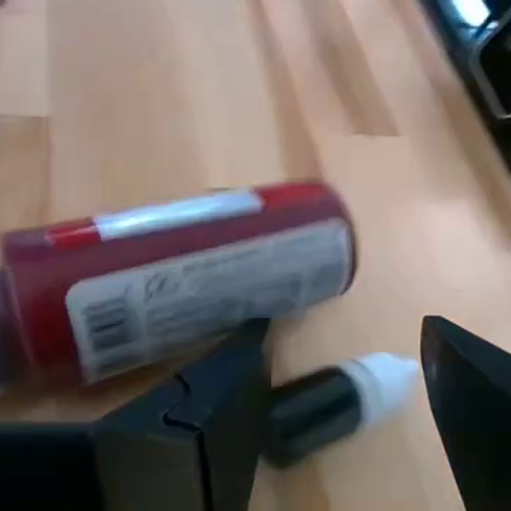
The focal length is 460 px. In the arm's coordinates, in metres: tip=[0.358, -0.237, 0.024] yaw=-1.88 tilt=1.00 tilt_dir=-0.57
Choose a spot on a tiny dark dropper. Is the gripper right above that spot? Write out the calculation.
Tiny dark dropper: pixel (334, 400)
Going straight down, the gripper lands at: (329, 358)
Error right in the picture ≈ 0.000 m
Error up in the picture ≈ -0.011 m
Picture right, in the arm's axes = (cos(yaw), sin(yaw)) = (cos(-1.88), sin(-1.88)) = (-0.304, -0.953)
Picture up, in the arm's axes = (-sin(yaw), cos(yaw)) = (0.953, -0.304)
Move = error right · picture right + error up · picture up = 0.000 · (-0.304, -0.953) + (-0.011) · (0.953, -0.304) = (-0.010, 0.003) m
New position = tip + move = (0.358, -0.237) + (-0.010, 0.003) = (0.348, -0.234) m
Length of the move = √((-0.010)² + 0.003²) = 0.010 m
Lined up (within 0.02 m)? 0.010 < 0.02, so yes
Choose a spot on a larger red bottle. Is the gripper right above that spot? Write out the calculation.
Larger red bottle: pixel (148, 284)
Going straight down, the gripper lands at: (329, 358)
Error right in the picture ≈ -0.047 m
Error up in the picture ≈ 0.002 m
Picture right, in the arm's axes = (cos(yaw), sin(yaw)) = (cos(-1.88), sin(-1.88)) = (-0.304, -0.953)
Picture up, in the arm's axes = (-sin(yaw), cos(yaw)) = (0.953, -0.304)
Move = error right · picture right + error up · picture up = -0.047 · (-0.304, -0.953) + 0.002 · (0.953, -0.304) = (0.016, 0.044) m
New position = tip + move = (0.358, -0.237) + (0.016, 0.044) = (0.374, -0.193) m
Length of the move = √(0.016² + 0.044²) = 0.047 m
Lined up (within 0.02 m)? 0.047 ≥ 0.02, so no
